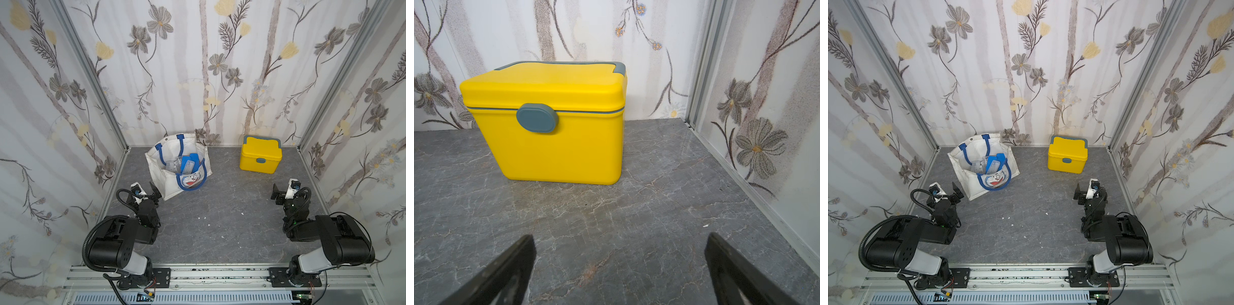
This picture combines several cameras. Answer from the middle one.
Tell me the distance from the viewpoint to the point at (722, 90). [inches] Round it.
That's 16 inches.

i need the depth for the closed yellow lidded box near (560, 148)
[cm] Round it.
Maybe 24 centimeters.

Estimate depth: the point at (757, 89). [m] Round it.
The camera is 0.32 meters from the point at (757, 89).

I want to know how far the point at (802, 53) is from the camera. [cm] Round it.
25 centimeters from the camera.

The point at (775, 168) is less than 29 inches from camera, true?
Yes

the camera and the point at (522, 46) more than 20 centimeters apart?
Yes

